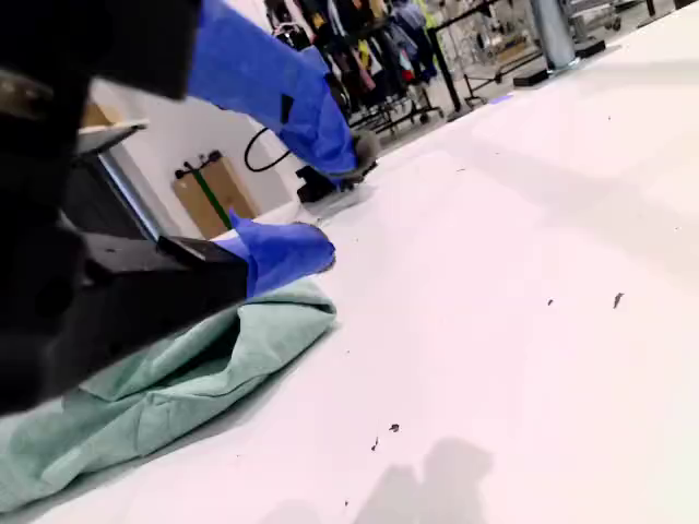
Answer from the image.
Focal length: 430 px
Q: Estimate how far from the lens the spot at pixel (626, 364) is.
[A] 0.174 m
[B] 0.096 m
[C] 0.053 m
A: [B]
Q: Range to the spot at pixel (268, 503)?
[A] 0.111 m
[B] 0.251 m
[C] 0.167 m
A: [A]
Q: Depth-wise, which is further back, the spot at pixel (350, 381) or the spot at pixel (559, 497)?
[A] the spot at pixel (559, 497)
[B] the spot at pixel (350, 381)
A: [B]
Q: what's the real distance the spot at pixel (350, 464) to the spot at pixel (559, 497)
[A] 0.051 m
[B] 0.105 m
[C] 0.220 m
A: [A]
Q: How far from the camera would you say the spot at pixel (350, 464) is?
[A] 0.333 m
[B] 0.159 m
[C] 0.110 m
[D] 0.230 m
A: [C]
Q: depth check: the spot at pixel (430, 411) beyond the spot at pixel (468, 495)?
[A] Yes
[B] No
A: [A]
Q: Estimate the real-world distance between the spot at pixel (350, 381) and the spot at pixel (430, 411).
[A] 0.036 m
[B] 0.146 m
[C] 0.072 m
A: [A]
